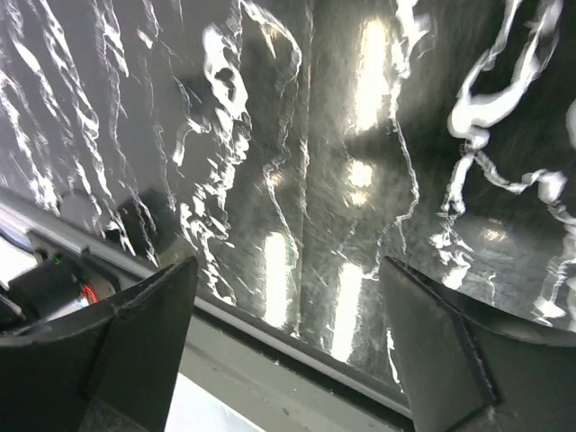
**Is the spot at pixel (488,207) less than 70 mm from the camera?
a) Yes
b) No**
b

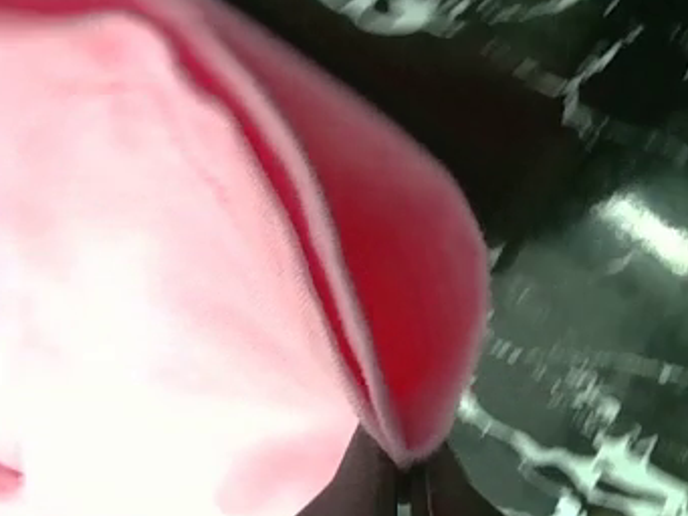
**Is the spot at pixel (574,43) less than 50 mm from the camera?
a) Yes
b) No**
b

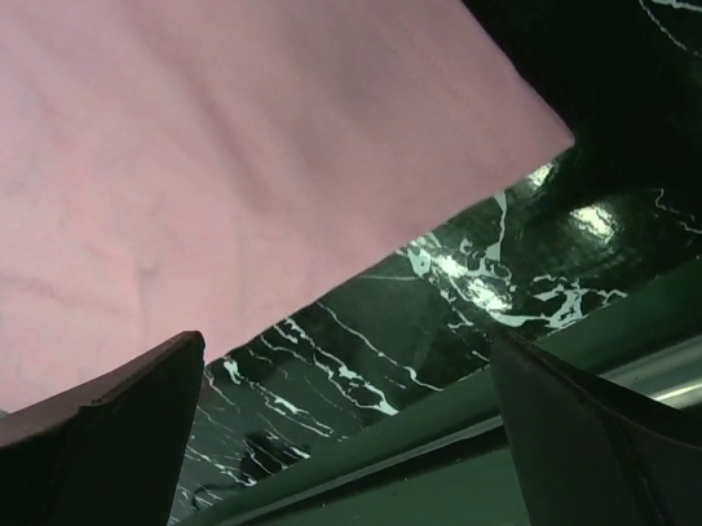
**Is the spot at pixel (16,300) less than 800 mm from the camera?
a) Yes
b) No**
a

